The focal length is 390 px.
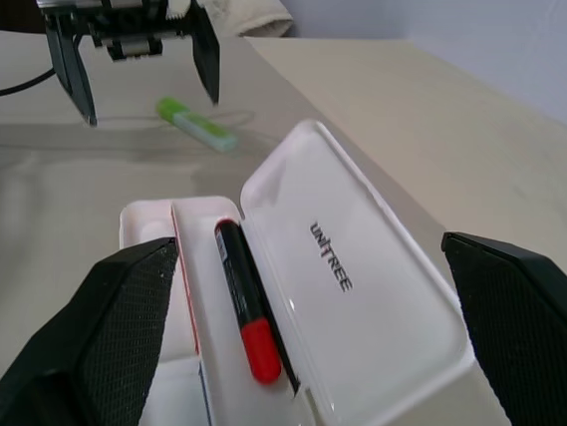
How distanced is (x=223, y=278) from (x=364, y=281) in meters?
0.106

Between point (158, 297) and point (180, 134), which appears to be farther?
point (180, 134)

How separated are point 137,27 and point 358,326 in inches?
9.30

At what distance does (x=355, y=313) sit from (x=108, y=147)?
287 millimetres

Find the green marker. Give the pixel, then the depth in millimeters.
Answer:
(198, 124), 407 millimeters

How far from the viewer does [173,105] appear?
0.430 metres

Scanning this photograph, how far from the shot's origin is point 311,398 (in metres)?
0.209

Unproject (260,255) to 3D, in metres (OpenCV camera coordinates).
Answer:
(-0.015, 0.029, 0.265)

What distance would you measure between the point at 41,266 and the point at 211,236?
0.376 ft

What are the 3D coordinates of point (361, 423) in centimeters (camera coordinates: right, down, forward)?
(3.5, 9.4, 17.3)

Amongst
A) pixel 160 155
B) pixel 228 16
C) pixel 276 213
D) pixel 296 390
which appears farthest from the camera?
pixel 228 16

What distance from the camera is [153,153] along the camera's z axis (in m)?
0.374

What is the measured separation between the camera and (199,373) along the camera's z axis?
0.213 m

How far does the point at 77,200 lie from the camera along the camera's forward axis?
30.9 centimetres

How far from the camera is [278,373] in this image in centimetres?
21.1

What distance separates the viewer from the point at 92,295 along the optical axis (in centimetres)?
6.7

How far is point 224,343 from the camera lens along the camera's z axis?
231 millimetres

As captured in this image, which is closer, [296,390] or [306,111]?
[296,390]
